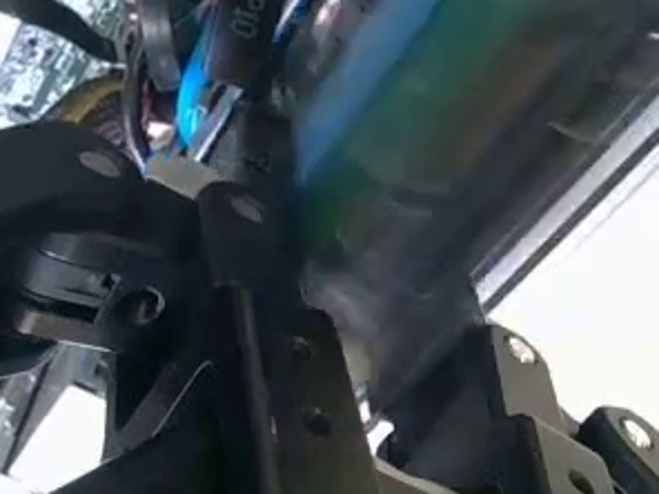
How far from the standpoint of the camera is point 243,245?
0.11 meters

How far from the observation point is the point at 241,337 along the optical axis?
0.291 ft

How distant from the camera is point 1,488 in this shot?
0.25 meters

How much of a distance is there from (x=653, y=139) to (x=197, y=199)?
0.10 meters

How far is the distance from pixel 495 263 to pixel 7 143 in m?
0.12

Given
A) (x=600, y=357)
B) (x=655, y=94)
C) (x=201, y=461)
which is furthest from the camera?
(x=600, y=357)

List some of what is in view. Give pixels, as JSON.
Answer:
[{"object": "disk", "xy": [486, 41]}]

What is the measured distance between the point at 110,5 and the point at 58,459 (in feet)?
0.53

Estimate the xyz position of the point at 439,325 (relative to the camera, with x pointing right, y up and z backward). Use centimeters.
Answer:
(1.6, -1.1, -12.9)

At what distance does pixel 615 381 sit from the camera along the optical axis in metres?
0.45

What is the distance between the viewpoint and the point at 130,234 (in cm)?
10.1

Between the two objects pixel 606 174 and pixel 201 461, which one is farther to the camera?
pixel 606 174

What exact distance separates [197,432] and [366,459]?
0.02 meters

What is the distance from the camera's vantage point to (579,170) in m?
0.18

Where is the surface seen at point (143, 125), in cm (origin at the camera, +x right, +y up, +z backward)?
(-5.5, 3.6, -26.0)

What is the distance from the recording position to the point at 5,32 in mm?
314

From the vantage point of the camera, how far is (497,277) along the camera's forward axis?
0.20 meters

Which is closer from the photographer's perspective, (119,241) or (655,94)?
(119,241)
